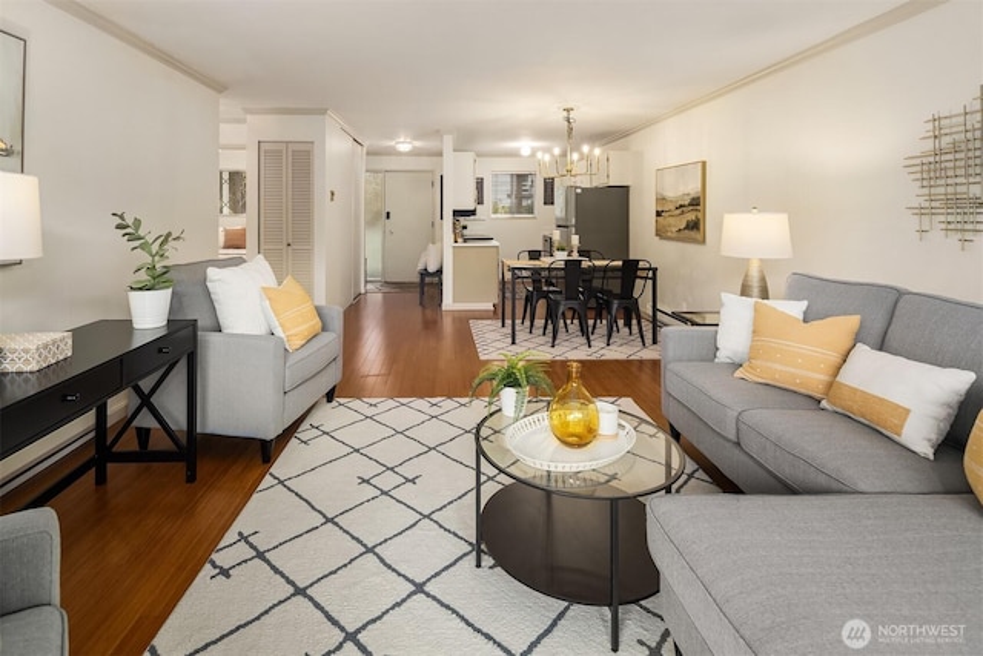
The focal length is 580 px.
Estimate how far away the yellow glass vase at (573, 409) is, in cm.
191.4
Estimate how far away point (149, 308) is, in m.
2.553
